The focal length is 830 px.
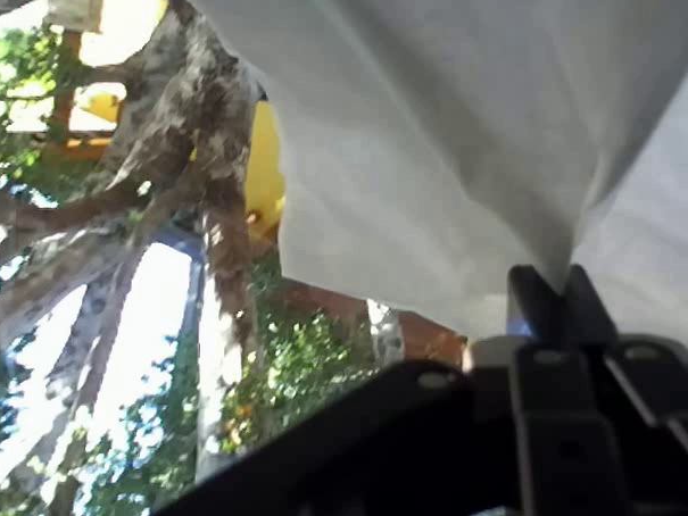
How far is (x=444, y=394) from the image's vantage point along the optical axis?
4.57 inches

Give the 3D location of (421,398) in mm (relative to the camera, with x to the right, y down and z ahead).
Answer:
(11, 19, 115)

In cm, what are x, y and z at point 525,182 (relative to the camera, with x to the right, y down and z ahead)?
(3.6, -1.5, 16.4)

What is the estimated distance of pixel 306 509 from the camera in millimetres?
98

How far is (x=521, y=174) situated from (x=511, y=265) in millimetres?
19

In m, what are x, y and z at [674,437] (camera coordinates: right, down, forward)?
(0.040, 0.022, 0.101)

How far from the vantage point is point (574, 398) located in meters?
0.11

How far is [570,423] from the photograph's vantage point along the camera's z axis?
10.2 cm

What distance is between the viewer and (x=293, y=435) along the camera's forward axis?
0.11 meters

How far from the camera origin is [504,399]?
0.410 feet

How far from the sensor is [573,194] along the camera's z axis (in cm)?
16.2

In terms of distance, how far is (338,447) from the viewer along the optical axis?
0.11m

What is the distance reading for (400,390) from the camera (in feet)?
0.39
